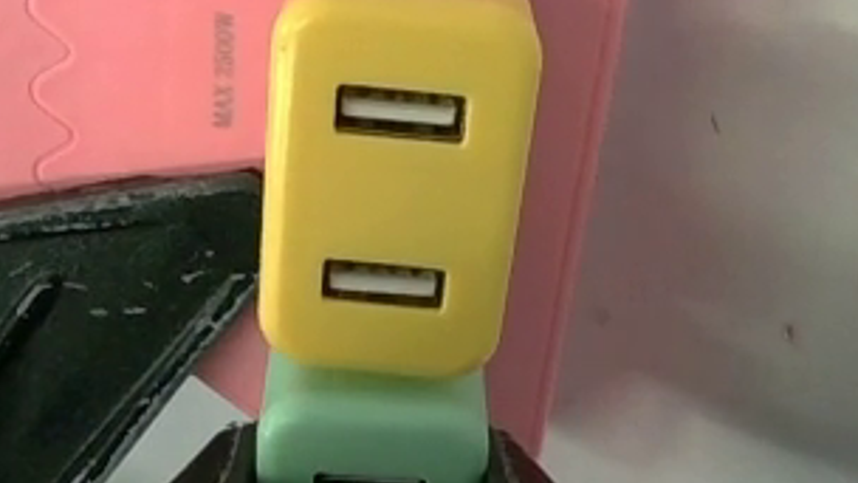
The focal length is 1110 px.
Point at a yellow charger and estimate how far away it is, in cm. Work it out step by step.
Location: (407, 55)
Endpoints: (270, 144), (523, 168)
Apparent size = √((523 - 270)² + (168 - 144)²) = 254 px
True size ≈ 2.6 cm
Depth = focal length · true size / apparent size = 1110 · 2.6 / 254 = 11.4 cm
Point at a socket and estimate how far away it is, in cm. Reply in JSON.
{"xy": [38, 12], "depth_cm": 14.5}
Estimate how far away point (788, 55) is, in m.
0.16
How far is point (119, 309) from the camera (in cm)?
15.7
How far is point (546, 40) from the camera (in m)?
0.14
